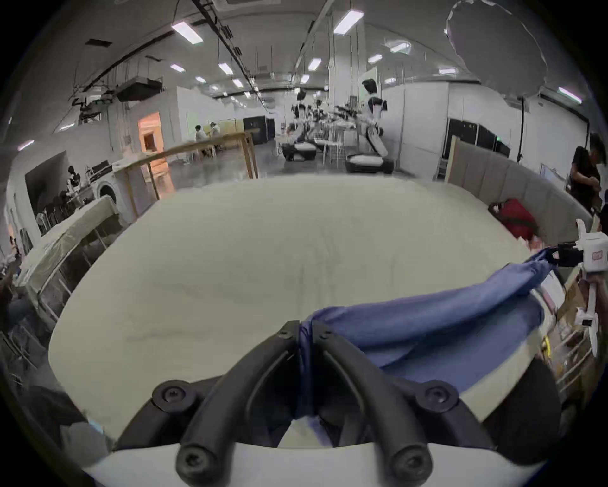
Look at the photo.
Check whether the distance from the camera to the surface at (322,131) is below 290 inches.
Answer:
Yes
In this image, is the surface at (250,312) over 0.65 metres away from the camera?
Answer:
No
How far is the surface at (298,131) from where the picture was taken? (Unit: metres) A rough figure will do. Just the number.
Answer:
3.21
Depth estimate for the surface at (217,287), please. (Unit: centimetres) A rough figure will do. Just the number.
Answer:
33
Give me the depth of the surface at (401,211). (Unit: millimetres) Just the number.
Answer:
607
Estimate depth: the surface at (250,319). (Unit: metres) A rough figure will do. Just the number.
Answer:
0.28
